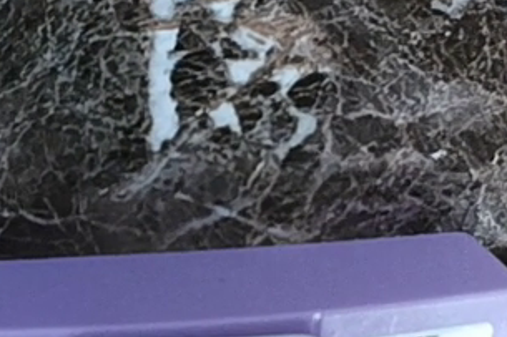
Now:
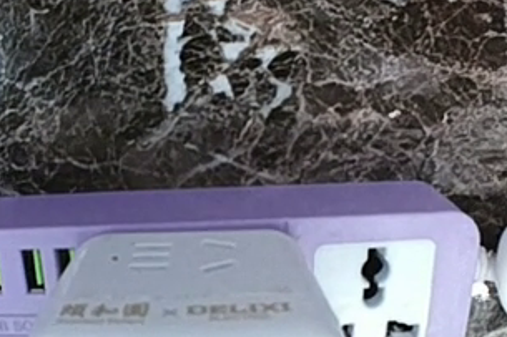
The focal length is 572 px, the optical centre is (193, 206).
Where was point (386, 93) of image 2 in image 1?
[431, 129]
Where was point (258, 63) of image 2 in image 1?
[275, 89]
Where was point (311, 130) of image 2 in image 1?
[338, 175]
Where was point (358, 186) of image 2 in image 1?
[391, 244]
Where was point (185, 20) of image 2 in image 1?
[179, 29]
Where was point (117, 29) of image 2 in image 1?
[85, 39]
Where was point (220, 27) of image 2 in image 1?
[226, 39]
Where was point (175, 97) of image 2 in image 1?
[163, 132]
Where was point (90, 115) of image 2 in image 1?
[49, 155]
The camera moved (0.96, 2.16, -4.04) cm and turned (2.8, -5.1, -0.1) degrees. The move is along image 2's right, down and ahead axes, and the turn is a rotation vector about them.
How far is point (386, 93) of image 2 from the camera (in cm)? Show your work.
In image 1: (431, 129)
Lens distortion: too large to triangulate
Depth by eye ≈ 16.2 cm
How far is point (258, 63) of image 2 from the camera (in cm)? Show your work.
In image 1: (275, 89)
Lens distortion: small
Without the rotation = (275, 89) rotated by (-2.8, 5.1, 0.1) degrees = (327, 116)
Parallax in x = 327 − 258 = 69 px
Pixels from centre = 327 − 193 = 134 px
Depth = (focal length × move right − pixels from centre × move ahead) / parallax = (572 × 0.96 − 134 × (-4.04)) / 69 = (549.12 − (-541.36)) / 69 = 1090.48 / 69 = 15.8 cm
